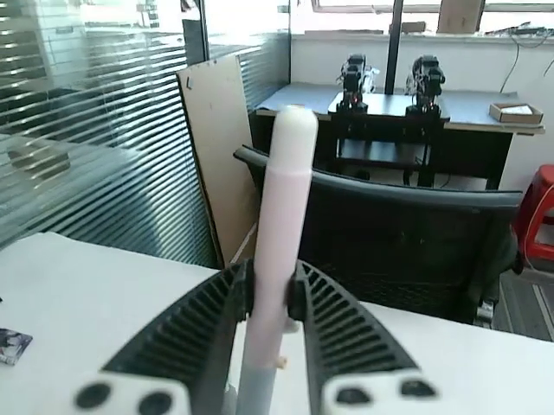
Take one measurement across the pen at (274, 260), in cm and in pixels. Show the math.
Physical size ≈ 1.4 cm
Opposite edges: (253, 258), (295, 263)
Apparent size = √((295 − 253)² + (263 − 258)²) = 42 px
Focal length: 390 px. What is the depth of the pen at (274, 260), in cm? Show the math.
Depth = focal length × physical size ÷ apparent size = 390 × 1.4 ÷ 42 = 13.0 cm
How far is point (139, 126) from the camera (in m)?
1.131
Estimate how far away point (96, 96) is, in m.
0.971
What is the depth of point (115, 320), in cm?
60.0
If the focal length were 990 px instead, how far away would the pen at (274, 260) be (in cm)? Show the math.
Depth = focal length × physical size ÷ apparent size = 990 × 1.4 ÷ 42 = 33.0 cm
